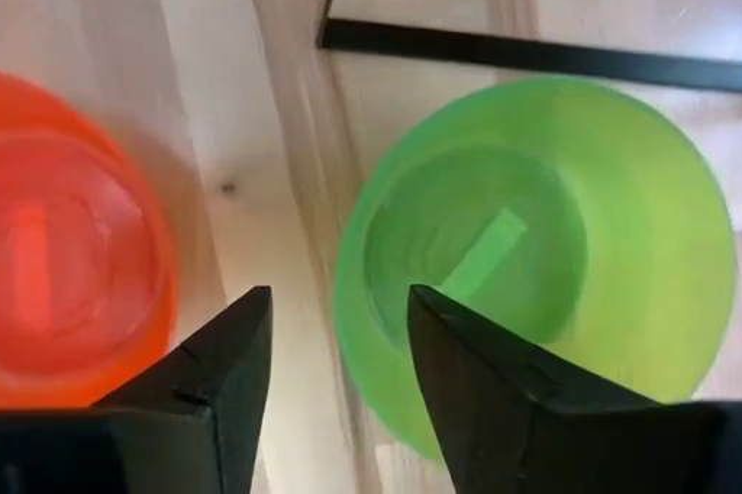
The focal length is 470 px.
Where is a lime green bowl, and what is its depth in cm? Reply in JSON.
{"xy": [600, 275], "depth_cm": 17.9}
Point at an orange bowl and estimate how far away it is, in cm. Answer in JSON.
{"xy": [10, 268], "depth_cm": 17.2}
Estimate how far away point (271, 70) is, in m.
0.169
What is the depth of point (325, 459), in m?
0.188
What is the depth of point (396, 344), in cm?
17.8
